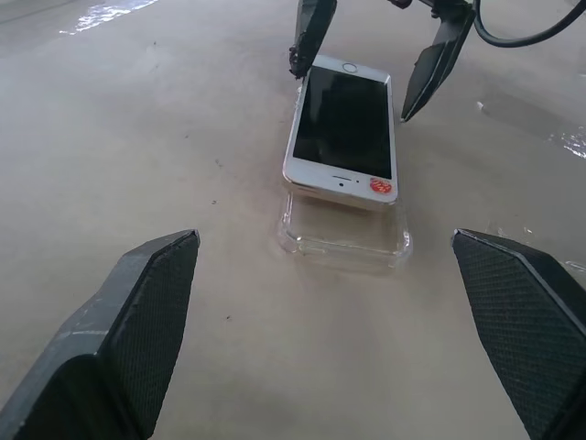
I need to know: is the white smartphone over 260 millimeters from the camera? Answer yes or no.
No

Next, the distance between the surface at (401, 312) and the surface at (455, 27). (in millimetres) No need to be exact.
~170 millimeters

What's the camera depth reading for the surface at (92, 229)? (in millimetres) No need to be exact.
~145 millimeters

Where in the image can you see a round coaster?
Not in this picture

